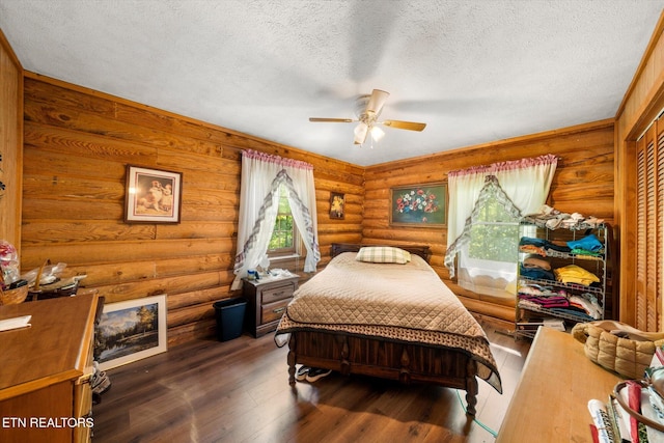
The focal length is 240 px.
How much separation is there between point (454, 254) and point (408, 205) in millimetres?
1099

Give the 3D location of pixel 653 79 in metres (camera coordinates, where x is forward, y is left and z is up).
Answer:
(1.50, -2.01, 0.89)

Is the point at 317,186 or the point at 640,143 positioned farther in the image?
the point at 317,186

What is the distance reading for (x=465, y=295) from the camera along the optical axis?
3598mm

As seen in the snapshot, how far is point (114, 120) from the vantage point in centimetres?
230

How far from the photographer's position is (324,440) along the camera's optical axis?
5.18 feet

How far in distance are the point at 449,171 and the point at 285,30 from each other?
3.09 m

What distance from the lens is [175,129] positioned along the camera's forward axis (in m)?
2.65

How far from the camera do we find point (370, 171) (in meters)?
4.74

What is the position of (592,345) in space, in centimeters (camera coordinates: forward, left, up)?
(115, -125, -60)

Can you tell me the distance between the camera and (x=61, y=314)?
116cm

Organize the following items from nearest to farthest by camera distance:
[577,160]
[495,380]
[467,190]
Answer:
[495,380], [577,160], [467,190]

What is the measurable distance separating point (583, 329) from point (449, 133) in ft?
7.84

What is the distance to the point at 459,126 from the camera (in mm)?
2775

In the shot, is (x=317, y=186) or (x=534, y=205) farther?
(x=317, y=186)

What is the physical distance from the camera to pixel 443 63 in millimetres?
1685

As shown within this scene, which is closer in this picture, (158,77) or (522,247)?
(158,77)

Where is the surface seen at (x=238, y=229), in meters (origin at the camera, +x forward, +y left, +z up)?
(3.11, 1.22, -0.11)

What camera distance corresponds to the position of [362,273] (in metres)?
2.92

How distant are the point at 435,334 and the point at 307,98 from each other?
2.28 metres

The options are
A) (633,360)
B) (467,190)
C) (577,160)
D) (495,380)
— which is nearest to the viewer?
(633,360)

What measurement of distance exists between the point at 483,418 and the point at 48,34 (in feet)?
12.9

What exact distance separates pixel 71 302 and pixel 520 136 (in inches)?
175
